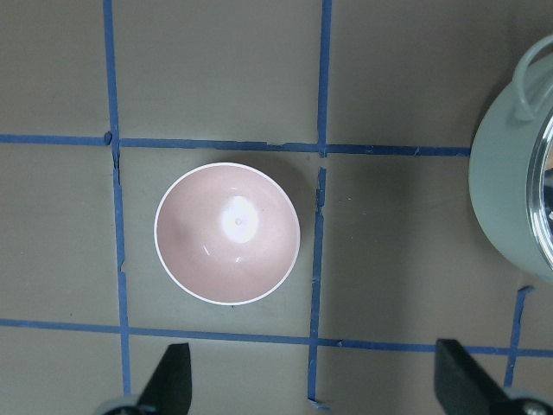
Comparing the point at (473, 385) and the point at (420, 72), the more distant object is the point at (420, 72).
Between the point at (99, 365) and the point at (529, 243), the one that comes first in depth is the point at (529, 243).
The camera sees the point at (181, 201) at a depth of 16.9 inches.
The depth at the point at (371, 266) is 18.6 inches.
The distance from the camera to the point at (411, 80) is 17.0 inches.
